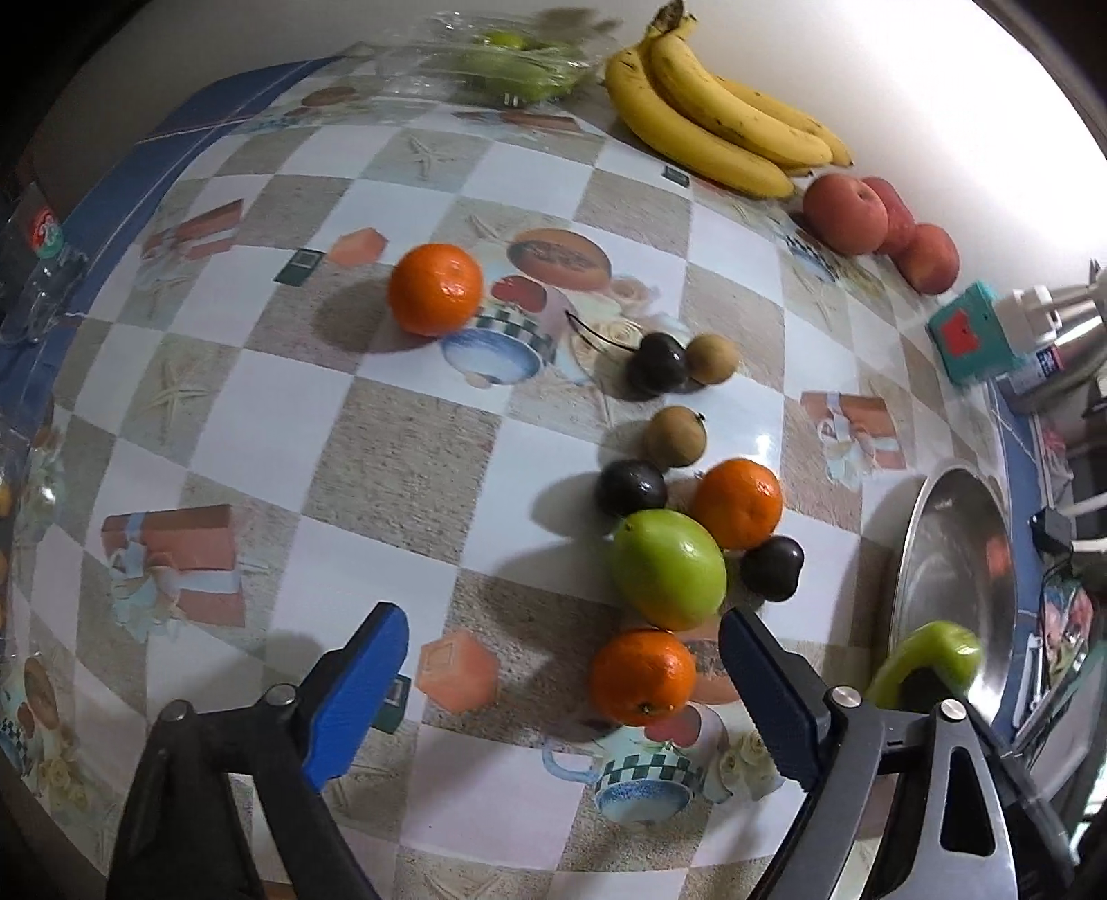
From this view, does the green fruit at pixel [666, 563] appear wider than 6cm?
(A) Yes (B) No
B
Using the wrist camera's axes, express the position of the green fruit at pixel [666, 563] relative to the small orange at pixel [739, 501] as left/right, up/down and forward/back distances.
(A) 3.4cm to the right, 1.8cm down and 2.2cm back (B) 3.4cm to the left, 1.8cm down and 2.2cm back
B
